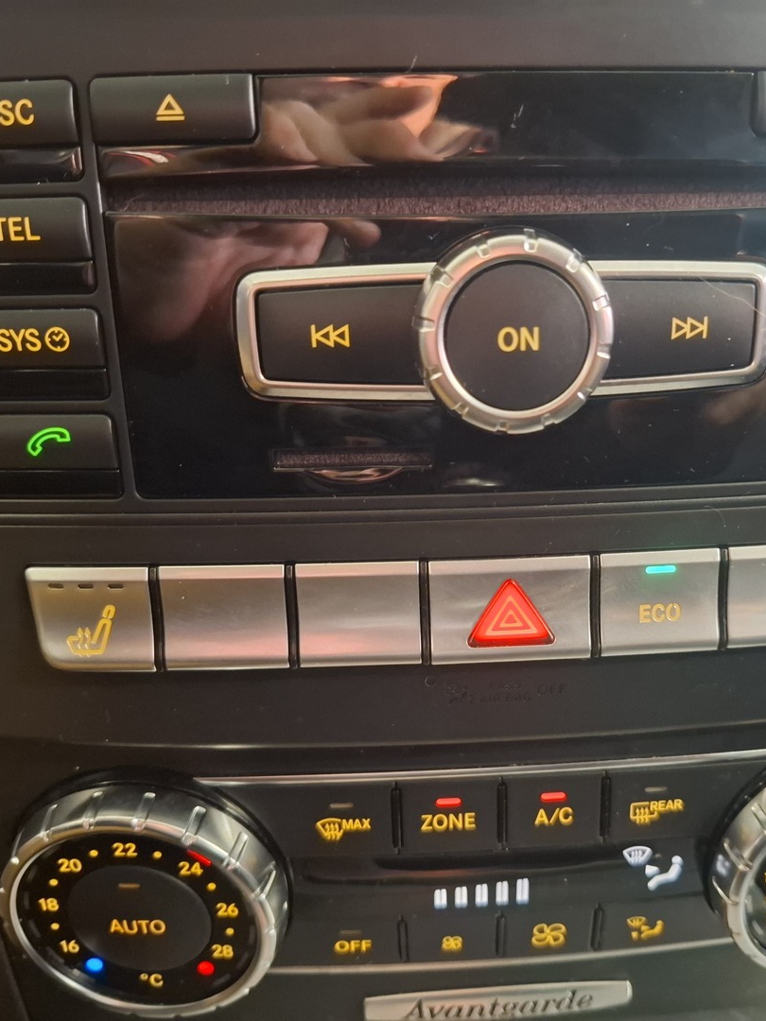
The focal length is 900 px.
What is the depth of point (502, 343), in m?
0.138
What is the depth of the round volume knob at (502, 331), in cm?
14.3
